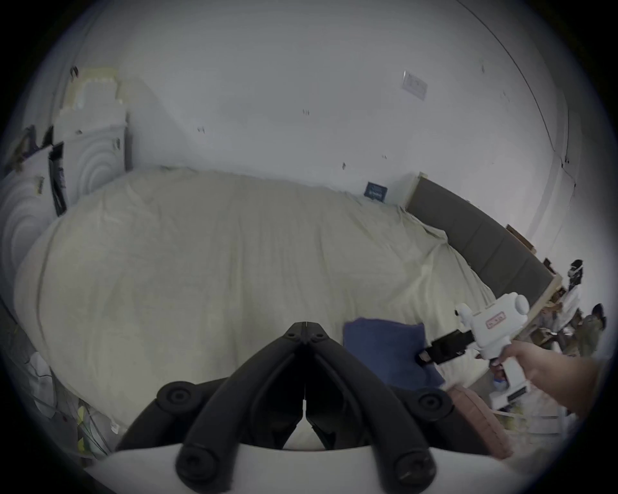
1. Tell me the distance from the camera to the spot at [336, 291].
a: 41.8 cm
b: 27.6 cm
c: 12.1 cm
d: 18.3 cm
a
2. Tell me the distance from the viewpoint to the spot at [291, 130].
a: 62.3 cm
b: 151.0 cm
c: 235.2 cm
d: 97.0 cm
d
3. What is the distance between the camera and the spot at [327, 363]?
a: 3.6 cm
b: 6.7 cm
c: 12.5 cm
b
